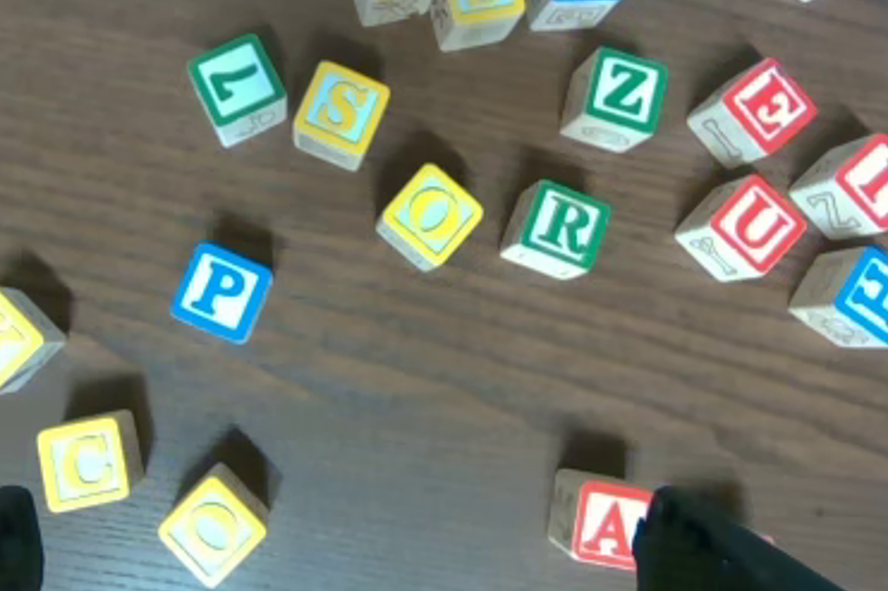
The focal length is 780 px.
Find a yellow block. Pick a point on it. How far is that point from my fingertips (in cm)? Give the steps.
Where the fingertips would meet: at (325, 534), depth ≈ 9.5 cm
Yellow block: at (214, 529), depth ≈ 28.4 cm
Ahead = object depth − fingertip depth = 28.4 − 9.5 = 18.9 cm
Right of the fingertips ≈ -4.3 cm
Down from the fingertips ≈ 6.5 cm
Straight-line distance = √(ahead² + right² + down²) = √(18.9² + (-4.3)² + 6.5²) = 20.4 cm
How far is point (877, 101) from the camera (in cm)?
34.5
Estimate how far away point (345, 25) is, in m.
0.338
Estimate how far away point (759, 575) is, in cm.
7.1
